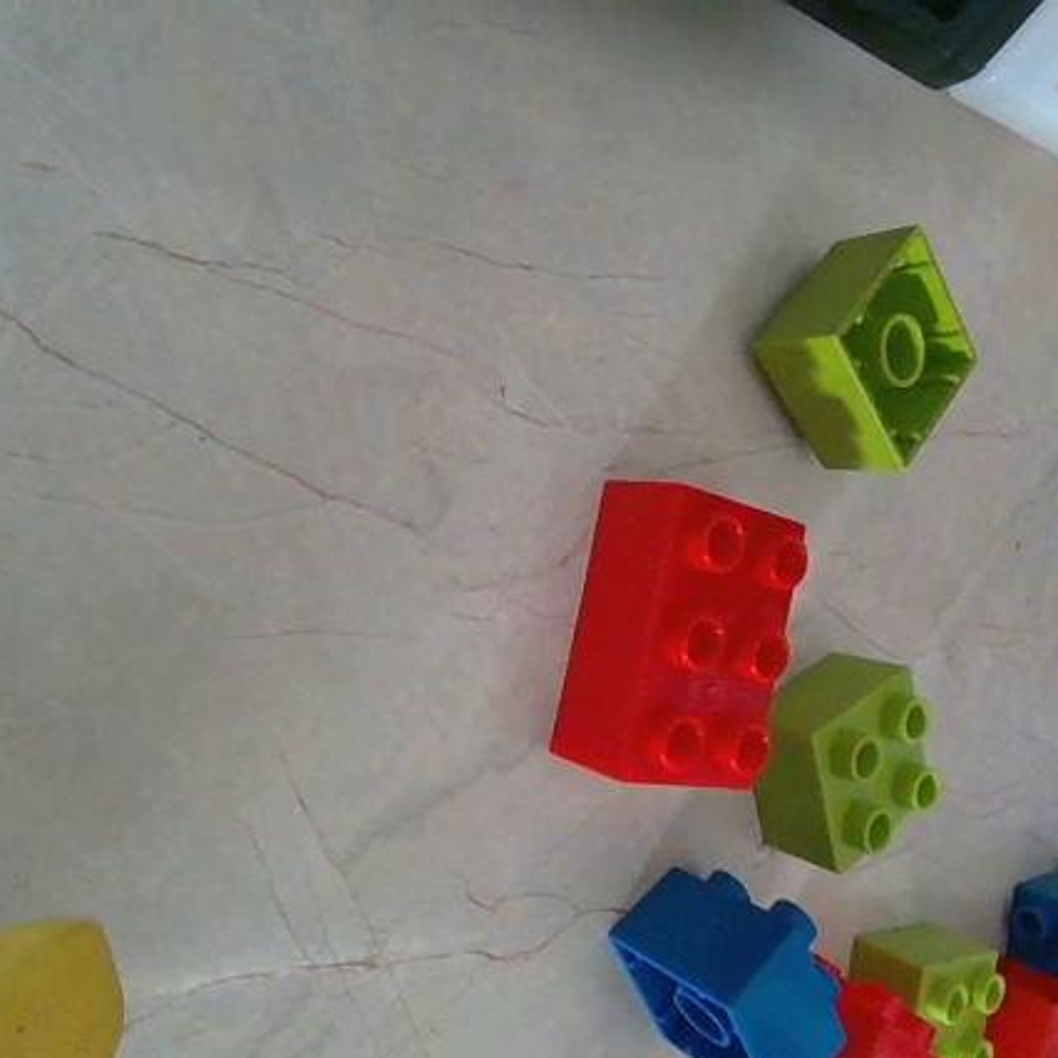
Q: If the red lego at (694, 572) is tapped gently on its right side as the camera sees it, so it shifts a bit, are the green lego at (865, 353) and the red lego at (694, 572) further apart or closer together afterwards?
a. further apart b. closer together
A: a
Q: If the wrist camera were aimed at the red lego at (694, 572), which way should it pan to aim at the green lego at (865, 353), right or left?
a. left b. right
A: b
